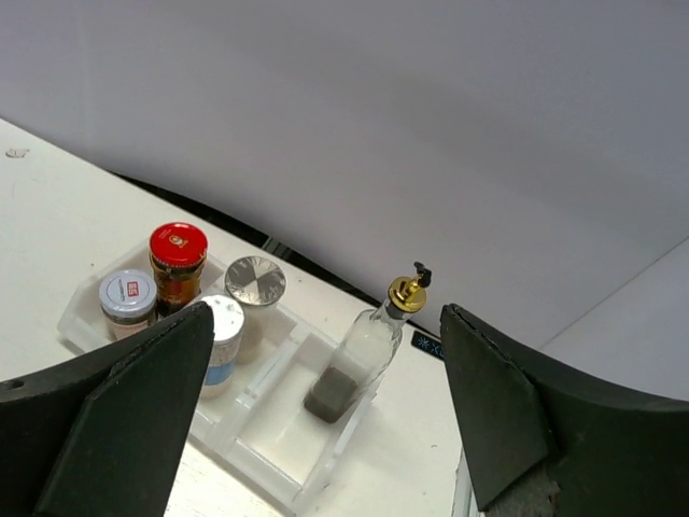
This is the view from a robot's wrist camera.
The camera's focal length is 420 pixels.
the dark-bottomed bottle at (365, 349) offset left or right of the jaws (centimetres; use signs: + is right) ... 2.7
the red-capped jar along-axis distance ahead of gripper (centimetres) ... 22.9
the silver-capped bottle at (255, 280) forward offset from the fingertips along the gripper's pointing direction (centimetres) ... 20.6
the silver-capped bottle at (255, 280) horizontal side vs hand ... left
